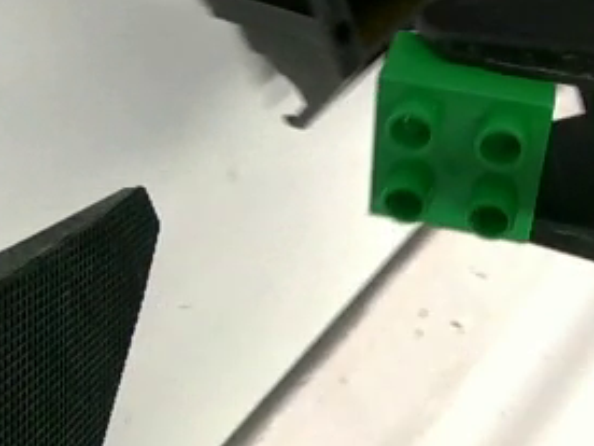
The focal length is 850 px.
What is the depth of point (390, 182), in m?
0.153
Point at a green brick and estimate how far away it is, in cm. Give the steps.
Pixel: (461, 143)
Opposite edges: (378, 121), (543, 152)
Size in the image = √((543 - 378)² + (152 - 121)²) = 168 px
Physical size ≈ 2.9 cm
Distance from the camera = focal length × physical size / size in the image = 850 × 2.9 / 168 = 14.7 cm
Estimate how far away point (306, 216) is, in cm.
38.6
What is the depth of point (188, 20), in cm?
31.6
